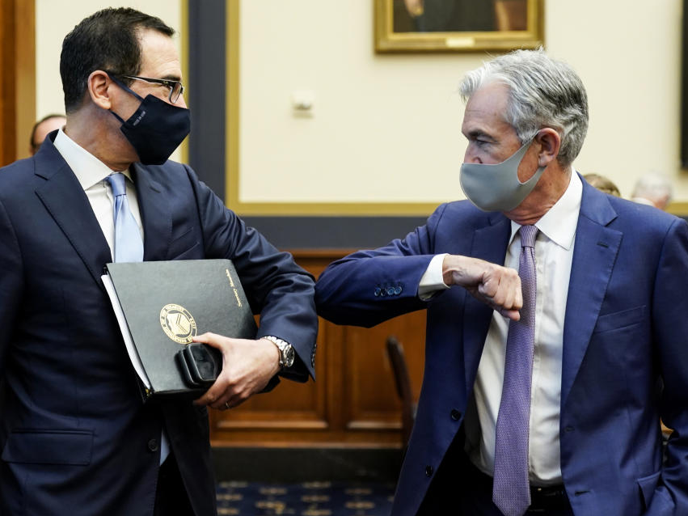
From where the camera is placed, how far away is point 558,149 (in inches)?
75.9

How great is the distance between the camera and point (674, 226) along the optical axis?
1.85 meters

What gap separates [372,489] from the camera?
5328 mm

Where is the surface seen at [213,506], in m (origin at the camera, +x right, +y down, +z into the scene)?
(-0.29, 0.55, 1.95)

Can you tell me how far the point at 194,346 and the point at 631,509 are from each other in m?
0.95

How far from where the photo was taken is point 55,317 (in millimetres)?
1747

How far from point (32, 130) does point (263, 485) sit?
2583 millimetres

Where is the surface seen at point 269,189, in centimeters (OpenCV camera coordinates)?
(-49, -45, 571)

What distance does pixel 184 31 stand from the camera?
5616 millimetres

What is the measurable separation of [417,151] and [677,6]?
1.88 meters

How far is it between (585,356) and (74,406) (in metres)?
1.05

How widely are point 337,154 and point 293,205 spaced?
44cm

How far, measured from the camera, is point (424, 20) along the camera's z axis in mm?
5611

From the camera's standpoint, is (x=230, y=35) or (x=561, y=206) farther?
(x=230, y=35)

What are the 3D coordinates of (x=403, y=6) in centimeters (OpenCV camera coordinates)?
(38, -160, 559)

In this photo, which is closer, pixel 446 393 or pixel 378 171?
pixel 446 393

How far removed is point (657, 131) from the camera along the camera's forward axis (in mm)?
5672

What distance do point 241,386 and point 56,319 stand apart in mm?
395

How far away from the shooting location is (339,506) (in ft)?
16.1

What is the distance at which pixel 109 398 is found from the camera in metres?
1.78

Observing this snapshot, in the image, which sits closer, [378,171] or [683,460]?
[683,460]
